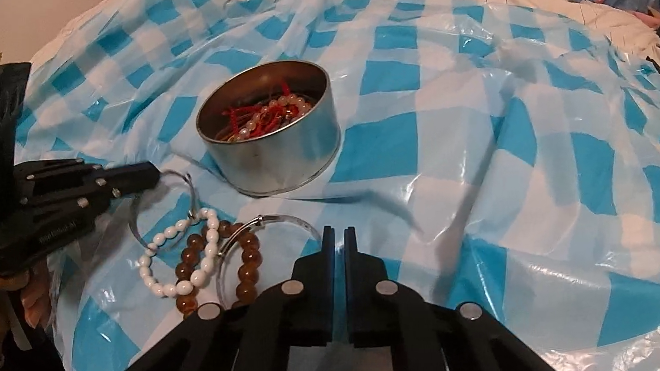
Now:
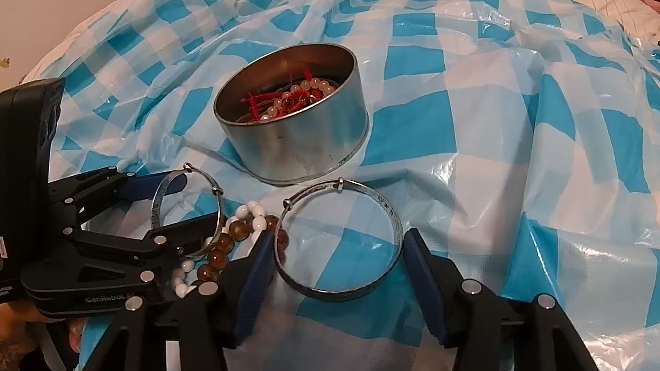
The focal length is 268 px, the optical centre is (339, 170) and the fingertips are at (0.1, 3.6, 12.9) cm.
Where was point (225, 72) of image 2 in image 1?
[209, 82]
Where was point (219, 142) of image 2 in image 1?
[201, 153]
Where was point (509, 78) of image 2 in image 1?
[479, 100]
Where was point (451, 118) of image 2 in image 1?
[416, 141]
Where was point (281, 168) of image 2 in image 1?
[256, 181]
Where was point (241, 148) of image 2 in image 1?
[220, 161]
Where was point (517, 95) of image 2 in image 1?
[485, 116]
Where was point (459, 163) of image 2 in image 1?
[420, 184]
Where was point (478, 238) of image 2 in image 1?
[433, 255]
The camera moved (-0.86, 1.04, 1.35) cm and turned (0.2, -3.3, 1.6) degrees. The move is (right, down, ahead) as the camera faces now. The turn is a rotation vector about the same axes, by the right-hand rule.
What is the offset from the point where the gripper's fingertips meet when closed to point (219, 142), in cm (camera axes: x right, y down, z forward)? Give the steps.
In image 1: (201, 153)
Lens distortion: noticeable, but triangulation still works here
Corrected for the turn = (201, 153) rotated by (-0.2, 3.3, -1.6) degrees = (220, 158)
Parallax in y = 158 - 142 = 16 px
Pixels from centre = 158 - 170 = -12 px
Depth = (focal length · move down - pixels from centre · move ahead) / parallax = (268 · 1.04 - (-12) · 1.35) / 16 = (278.72 - (-16.2)) / 16 = 294.92 / 16 = 18.4 cm
Right of the camera ≈ -8.9 cm
Down from the camera ≈ -2.1 cm
Offset = (right, down, depth) - fingertips = (-8.9, -2.1, 18.4) - (0.1, 3.6, 12.9) = (-9.0, -5.7, 5.5) cm
Between the fingers? no
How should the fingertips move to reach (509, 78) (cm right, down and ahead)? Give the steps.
In image 1: (479, 100)
Lens distortion: too large to triangulate
Estimated depth ≈ 15.2 cm
Right of the camera ≈ 11.9 cm
Down from the camera ≈ -6.4 cm
Offset = (right, down, depth) - fingertips = (11.9, -6.4, 15.2) - (0.1, 3.6, 12.9) = (11.8, -10.0, 2.3) cm
Between the fingers? no
